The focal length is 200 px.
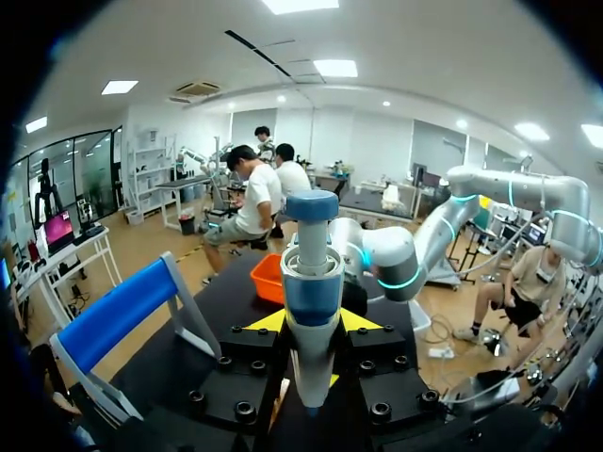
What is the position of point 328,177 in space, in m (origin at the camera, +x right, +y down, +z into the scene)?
(0.330, -1.133, 3.774)

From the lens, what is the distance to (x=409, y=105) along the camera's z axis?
312.0 centimetres

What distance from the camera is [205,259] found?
6.929ft

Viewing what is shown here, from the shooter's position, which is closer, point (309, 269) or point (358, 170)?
point (309, 269)

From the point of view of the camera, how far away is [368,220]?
9.563 ft

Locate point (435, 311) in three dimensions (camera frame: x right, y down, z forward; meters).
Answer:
(1.205, 0.733, 1.571)

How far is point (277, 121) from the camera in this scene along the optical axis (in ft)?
15.78

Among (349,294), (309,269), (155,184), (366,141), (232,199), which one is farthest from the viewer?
(366,141)

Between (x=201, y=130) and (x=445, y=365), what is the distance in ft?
21.35

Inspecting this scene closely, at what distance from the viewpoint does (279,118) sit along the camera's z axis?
15.652 feet

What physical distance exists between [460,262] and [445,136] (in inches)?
140.12

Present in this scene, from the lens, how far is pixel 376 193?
2.58 metres

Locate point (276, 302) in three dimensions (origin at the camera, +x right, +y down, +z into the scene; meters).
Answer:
(-0.109, 0.210, 0.595)

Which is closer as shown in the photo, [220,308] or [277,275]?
[220,308]

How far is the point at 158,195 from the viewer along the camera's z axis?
346.7 cm

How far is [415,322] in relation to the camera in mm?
1198

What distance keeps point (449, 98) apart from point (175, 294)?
159.95 inches

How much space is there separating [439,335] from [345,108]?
16.499ft

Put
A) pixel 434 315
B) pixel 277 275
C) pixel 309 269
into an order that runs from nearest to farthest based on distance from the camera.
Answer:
pixel 309 269 < pixel 277 275 < pixel 434 315

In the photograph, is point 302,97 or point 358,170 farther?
point 358,170

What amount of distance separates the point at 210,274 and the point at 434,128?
5.69m

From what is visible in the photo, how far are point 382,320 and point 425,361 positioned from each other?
103.7 centimetres

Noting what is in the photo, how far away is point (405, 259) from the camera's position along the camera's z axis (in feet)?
1.20
